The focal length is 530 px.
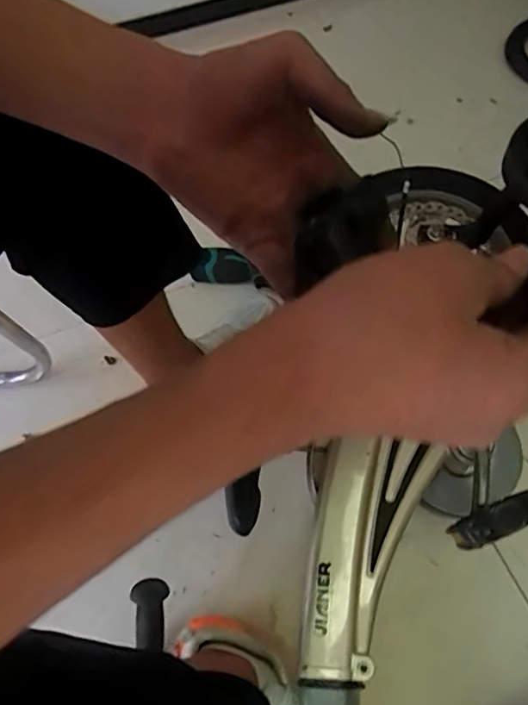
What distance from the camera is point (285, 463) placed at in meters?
0.719

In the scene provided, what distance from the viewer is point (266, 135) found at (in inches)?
10.63

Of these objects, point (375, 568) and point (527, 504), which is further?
point (375, 568)

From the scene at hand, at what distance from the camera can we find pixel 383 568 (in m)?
0.507

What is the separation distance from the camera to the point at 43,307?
0.933m

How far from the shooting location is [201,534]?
0.696m

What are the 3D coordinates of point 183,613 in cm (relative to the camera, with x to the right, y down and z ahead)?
(-9.4, 31.9, 64.1)

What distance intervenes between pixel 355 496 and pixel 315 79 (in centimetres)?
40.6

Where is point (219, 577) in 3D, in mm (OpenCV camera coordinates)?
(-54, 287, 669)

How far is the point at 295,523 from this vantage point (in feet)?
2.250

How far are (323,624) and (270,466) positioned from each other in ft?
0.840

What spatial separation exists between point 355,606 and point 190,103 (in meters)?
0.453

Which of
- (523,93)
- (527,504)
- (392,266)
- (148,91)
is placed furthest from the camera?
(523,93)

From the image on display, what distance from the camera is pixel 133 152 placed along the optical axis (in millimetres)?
281

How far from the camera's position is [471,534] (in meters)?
0.390

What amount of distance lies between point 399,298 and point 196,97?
0.544 feet

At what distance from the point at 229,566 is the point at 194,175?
0.538 m

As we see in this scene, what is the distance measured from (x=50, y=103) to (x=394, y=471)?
0.426 metres

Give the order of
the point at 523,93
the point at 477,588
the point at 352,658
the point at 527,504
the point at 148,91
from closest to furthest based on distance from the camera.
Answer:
the point at 148,91
the point at 527,504
the point at 352,658
the point at 477,588
the point at 523,93

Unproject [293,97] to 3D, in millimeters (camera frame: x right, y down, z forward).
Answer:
(15, -117, 257)

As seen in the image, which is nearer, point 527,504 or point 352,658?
point 527,504

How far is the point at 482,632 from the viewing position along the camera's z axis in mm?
602

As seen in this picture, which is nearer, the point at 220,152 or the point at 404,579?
the point at 220,152
